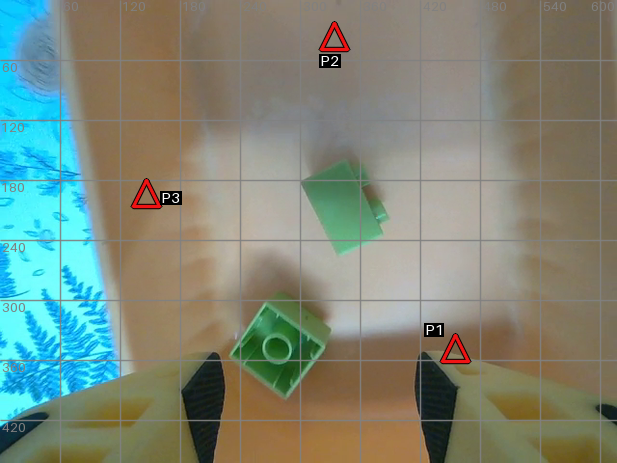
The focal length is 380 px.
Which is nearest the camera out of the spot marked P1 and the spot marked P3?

The spot marked P3 is closer.

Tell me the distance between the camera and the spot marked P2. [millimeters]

162 millimetres from the camera.

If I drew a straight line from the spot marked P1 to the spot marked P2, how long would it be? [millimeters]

Estimated: 148 millimetres.

